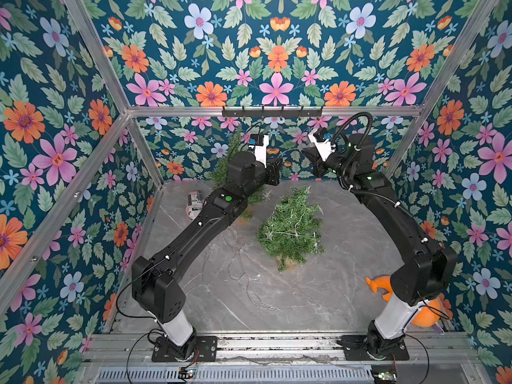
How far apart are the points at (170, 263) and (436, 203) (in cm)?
98.0
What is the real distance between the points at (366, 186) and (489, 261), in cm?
50.3
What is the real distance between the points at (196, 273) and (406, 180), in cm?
102.1
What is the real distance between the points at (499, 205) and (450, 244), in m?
0.23
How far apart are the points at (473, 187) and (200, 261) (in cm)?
99.2
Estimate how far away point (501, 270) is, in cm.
67.1
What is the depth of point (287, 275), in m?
0.91
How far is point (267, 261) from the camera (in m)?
0.95
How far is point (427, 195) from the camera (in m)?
0.96
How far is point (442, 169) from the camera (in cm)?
88.3
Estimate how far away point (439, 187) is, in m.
0.90
